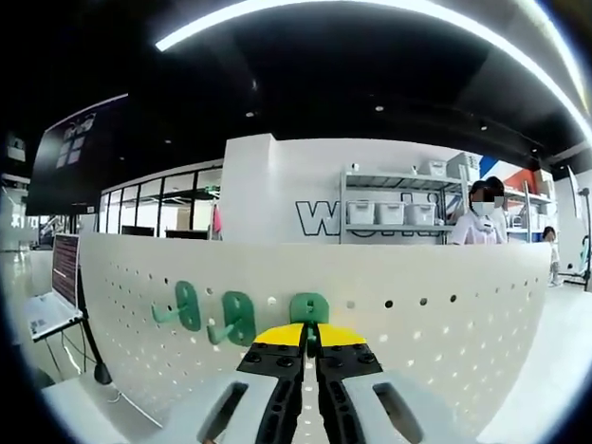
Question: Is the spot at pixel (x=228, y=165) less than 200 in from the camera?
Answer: Yes.

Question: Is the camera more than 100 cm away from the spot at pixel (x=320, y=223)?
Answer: Yes.

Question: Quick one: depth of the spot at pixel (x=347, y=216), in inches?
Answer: It's 79.1 in away.

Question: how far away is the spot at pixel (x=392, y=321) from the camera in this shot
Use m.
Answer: 0.110 m from the camera.

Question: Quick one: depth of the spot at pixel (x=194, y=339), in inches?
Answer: Estimated at 5.4 in.

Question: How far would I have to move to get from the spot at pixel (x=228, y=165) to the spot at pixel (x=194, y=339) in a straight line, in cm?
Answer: Close to 287.0 cm.

